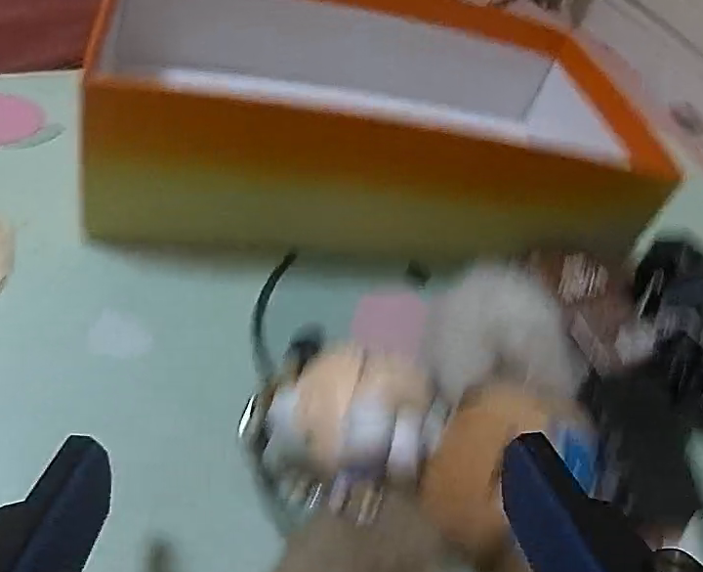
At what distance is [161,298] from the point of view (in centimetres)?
19.2

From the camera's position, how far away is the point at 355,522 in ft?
0.425

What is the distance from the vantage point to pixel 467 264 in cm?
25.0

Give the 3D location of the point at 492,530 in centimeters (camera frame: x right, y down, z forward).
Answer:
(3.7, 6.3, 14.5)

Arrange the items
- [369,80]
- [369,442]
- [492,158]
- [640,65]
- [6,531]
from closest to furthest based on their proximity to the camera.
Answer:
1. [6,531]
2. [369,442]
3. [492,158]
4. [369,80]
5. [640,65]

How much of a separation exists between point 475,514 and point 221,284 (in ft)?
0.373

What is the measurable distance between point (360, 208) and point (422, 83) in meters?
0.136

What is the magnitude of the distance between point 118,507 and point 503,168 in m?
0.169

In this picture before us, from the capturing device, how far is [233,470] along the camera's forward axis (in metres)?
0.161

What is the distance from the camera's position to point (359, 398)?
6.09 inches

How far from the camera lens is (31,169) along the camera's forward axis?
21.2 centimetres

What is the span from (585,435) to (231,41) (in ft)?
0.772

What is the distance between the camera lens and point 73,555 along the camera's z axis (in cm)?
8.4

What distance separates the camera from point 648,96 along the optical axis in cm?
94.2

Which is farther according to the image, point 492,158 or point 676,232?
point 676,232

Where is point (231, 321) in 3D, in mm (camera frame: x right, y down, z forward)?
(-39, 12, 195)

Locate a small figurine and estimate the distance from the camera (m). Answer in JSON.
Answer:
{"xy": [356, 415], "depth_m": 0.152}

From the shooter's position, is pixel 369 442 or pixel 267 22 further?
pixel 267 22
